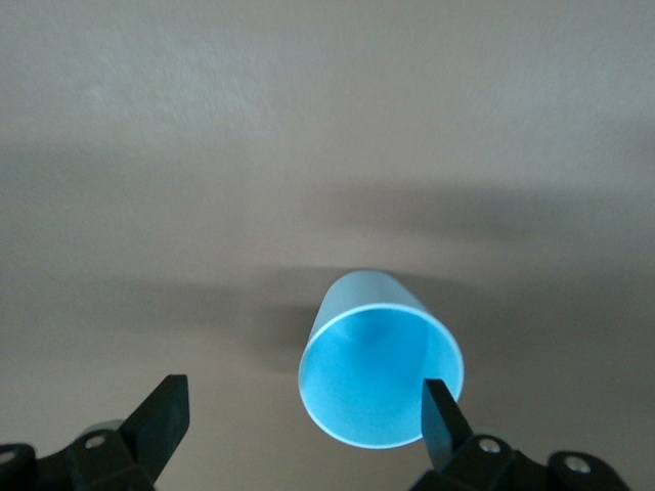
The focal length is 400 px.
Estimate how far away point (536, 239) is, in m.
0.256
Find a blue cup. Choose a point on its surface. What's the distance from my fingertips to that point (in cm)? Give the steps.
Where the fingertips would meet: at (305, 399), depth ~ 16.4 cm
Blue cup: at (376, 343), depth ~ 27.1 cm
Forward = object depth - fingertip depth = 27.1 - 16.4 = 10.7 cm
Right of the fingertips ~ 4.1 cm
Down from the fingertips ~ 0.1 cm
Total distance = sqrt(forward**2 + right**2 + down**2) = sqrt(10.7**2 + 4.1**2 + 0.1**2) = 11.5 cm
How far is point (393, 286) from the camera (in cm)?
22.6
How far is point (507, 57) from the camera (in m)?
0.227
